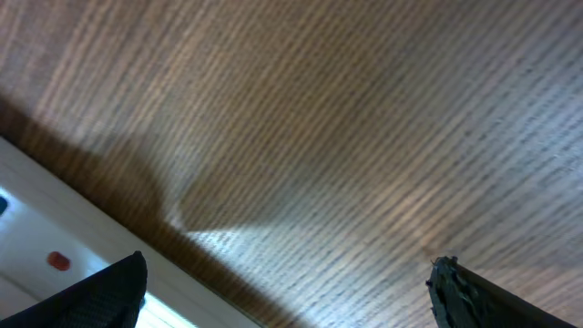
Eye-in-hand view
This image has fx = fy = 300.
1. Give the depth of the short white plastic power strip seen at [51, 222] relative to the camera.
Maybe 9.8 centimeters.
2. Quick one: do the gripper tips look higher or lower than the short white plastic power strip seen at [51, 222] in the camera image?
In the camera image, the gripper tips appear lower than the short white plastic power strip seen at [51, 222].
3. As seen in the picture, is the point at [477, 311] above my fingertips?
No.
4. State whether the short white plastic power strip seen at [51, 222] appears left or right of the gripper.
For the short white plastic power strip seen at [51, 222], it's left.
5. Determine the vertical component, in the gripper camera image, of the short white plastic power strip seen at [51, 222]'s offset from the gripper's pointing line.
Nudge it 1.2 centimeters up.
